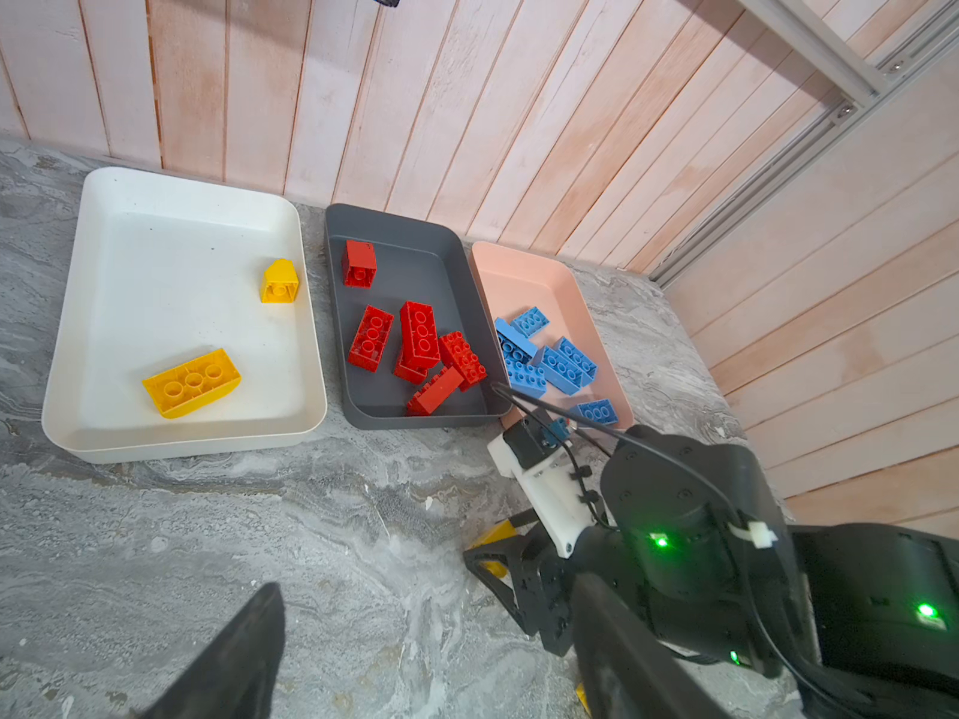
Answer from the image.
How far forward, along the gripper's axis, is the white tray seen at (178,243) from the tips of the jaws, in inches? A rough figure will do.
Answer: 14 in ahead.
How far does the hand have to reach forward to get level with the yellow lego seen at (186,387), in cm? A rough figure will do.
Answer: 23 cm forward.
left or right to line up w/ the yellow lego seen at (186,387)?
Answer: My answer: left.
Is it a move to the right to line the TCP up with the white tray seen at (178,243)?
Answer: no
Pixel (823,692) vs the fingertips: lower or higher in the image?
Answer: Pixel (823,692) is lower in the image.
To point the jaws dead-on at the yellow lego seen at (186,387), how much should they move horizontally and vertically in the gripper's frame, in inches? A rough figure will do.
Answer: The gripper should go 8 in left and 3 in down.
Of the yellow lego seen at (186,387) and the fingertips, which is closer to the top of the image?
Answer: The yellow lego seen at (186,387) is closer to the top edge than the fingertips.
